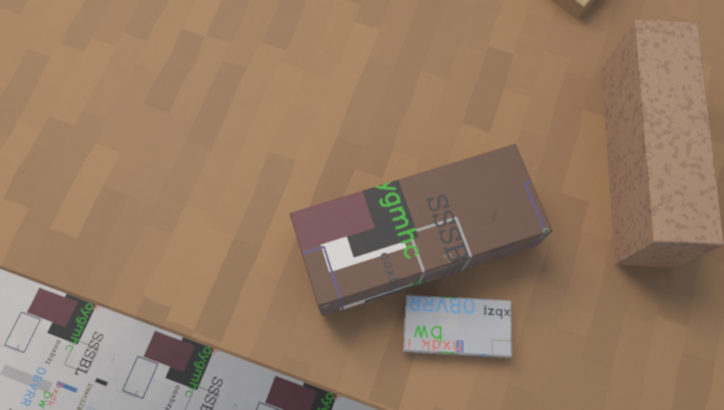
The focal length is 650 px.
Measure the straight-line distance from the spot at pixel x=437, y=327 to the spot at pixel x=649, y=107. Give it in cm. approx. 18.6 cm
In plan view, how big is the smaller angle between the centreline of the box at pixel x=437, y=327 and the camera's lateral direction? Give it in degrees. approx. 3°
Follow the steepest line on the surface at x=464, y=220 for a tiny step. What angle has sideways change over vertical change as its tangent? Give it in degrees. approx. 90°
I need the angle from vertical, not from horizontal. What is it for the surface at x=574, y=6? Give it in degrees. approx. 0°
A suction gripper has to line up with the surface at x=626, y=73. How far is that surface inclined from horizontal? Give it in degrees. approx. 90°
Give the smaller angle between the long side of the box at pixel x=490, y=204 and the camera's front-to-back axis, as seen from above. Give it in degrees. approx. 73°
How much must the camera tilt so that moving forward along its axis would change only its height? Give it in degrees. approx. 17°
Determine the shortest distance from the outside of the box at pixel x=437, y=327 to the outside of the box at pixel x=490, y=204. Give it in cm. approx. 0.5 cm
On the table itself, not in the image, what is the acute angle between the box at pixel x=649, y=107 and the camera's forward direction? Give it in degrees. approx. 3°
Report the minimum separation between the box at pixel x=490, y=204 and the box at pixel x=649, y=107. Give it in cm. approx. 5.1 cm
